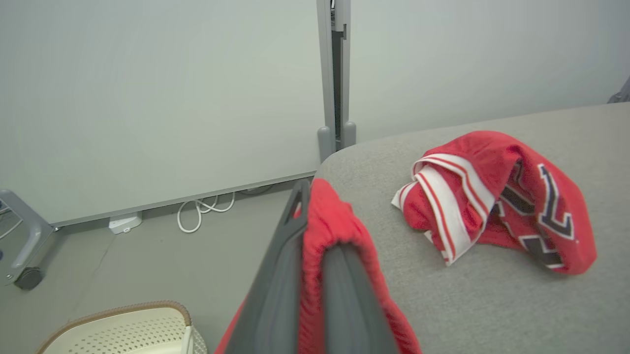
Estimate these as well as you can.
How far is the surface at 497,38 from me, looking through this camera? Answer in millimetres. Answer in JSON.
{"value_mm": 616}

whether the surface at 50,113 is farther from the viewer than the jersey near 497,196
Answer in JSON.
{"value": true}

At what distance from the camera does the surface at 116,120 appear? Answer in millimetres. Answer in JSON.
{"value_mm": 578}

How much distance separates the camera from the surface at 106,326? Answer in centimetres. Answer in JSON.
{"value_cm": 43.8}

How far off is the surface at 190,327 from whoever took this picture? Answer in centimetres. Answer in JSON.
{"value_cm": 39.5}

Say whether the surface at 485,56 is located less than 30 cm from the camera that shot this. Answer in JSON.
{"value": false}

